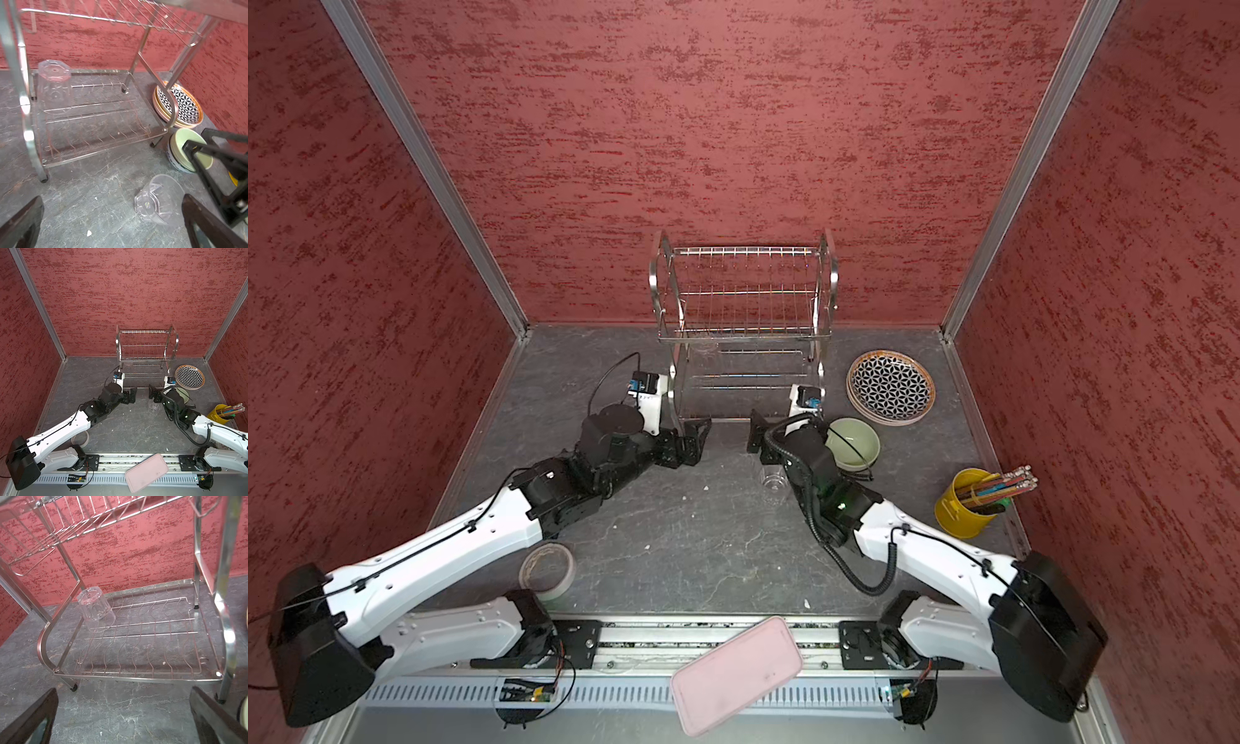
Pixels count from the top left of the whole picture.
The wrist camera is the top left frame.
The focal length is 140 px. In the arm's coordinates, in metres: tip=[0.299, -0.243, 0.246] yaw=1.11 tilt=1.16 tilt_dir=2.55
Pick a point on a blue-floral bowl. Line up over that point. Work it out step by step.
Blue-floral bowl: at (171, 155)
Spot straight below the gripper: (76, 230)
Offset right in the image ~ 0.224 m
Offset up in the image ~ 0.151 m
Image right, in the arm's axes = (cos(yaw), sin(yaw)) = (cos(1.11), sin(1.11)) = (0.445, 0.896)
Image up, in the arm's axes = (-sin(yaw), cos(yaw)) = (-0.896, 0.445)
Move = offset right * image right + offset up * image up = 0.224 * (0.445, 0.896) + 0.151 * (-0.896, 0.445) = (-0.036, 0.268) m
New position = tip + move = (0.299, -0.243) + (-0.036, 0.268) = (0.263, 0.025) m
Distance to move = sqrt((-0.036)**2 + 0.268**2) = 0.270 m
Lined up already (within 0.02 m)? 0.270 >= 0.02, so no
